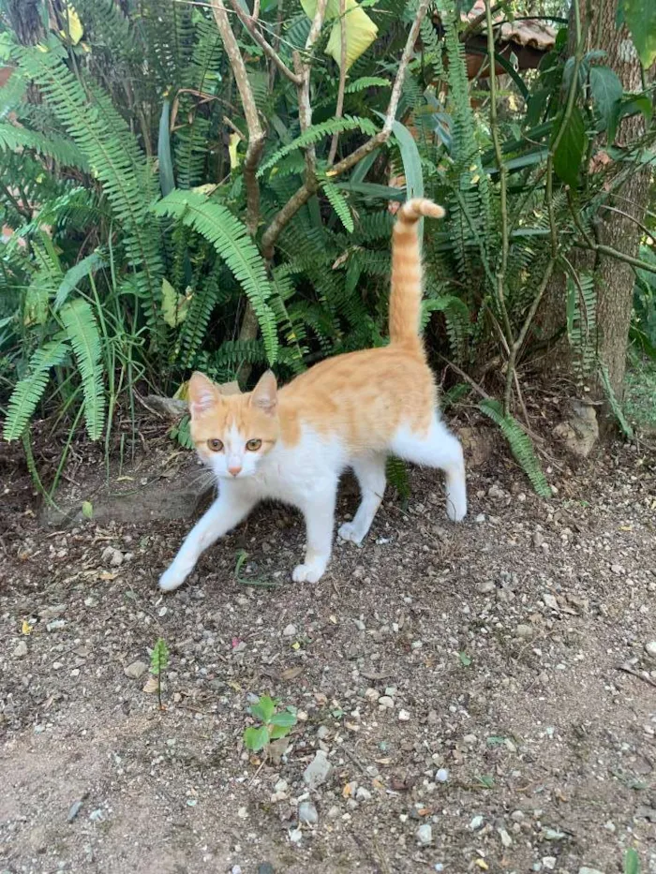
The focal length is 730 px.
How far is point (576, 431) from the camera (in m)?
1.02
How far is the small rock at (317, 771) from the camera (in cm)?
61.6
